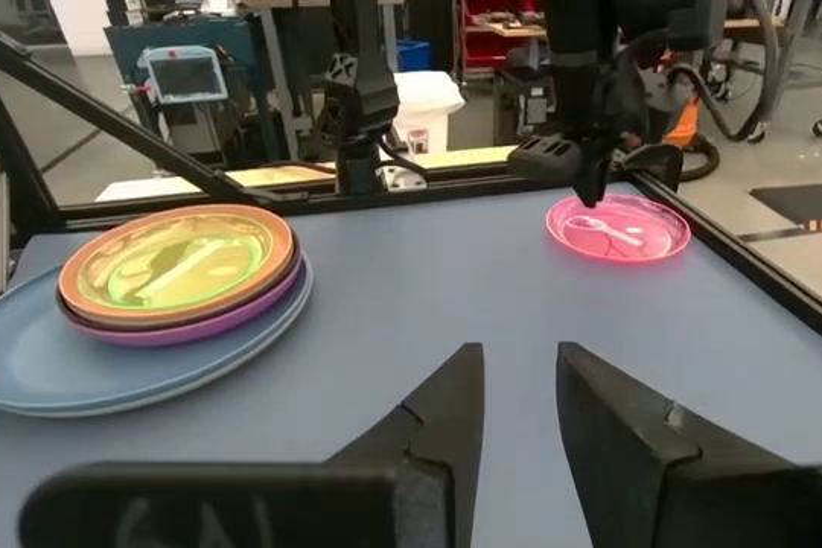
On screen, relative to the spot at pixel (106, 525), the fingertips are higher.
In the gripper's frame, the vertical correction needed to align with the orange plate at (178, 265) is 8.7 cm down.
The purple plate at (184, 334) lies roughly 34.5 cm from the fingertips.
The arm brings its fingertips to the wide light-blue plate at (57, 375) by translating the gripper 31.4 cm left, 13.7 cm down and 21.0 cm forward.
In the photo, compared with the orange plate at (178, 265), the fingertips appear lower.
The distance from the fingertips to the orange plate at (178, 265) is 42.1 cm.
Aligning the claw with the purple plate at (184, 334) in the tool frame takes 22.7 cm left and 11.5 cm down.
